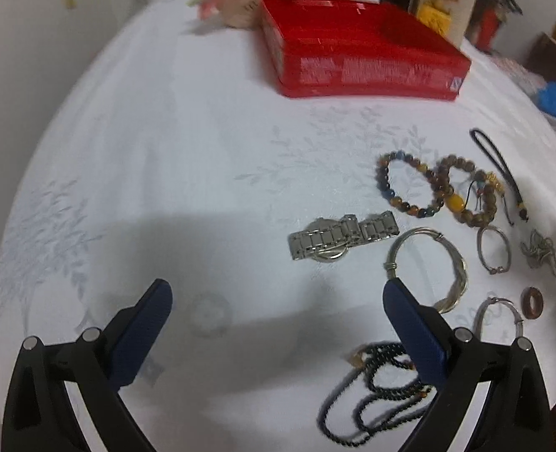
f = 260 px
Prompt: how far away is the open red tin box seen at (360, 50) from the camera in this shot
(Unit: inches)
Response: Around 7.7 inches

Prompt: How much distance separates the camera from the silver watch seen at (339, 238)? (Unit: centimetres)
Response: Around 17.3 centimetres

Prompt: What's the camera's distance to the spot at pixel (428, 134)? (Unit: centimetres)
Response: Around 22.2 centimetres

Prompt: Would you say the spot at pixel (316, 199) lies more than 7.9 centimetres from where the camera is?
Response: Yes

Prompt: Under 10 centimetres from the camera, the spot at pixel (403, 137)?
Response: No

